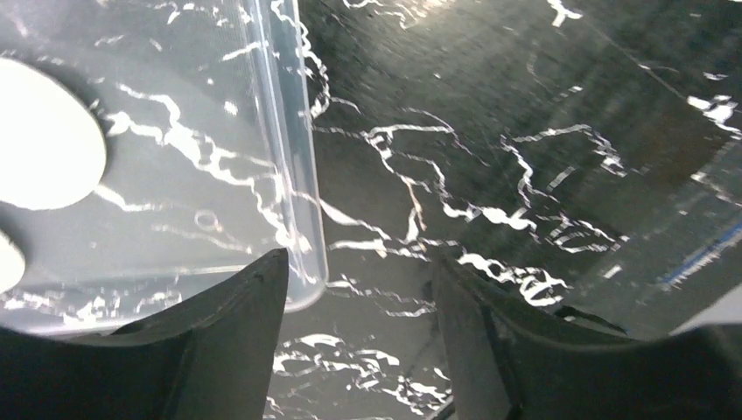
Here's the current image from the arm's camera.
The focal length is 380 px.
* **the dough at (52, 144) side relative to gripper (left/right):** Left
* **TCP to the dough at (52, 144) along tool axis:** 3.4 centimeters
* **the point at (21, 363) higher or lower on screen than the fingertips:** Lower
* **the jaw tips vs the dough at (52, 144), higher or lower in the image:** Lower
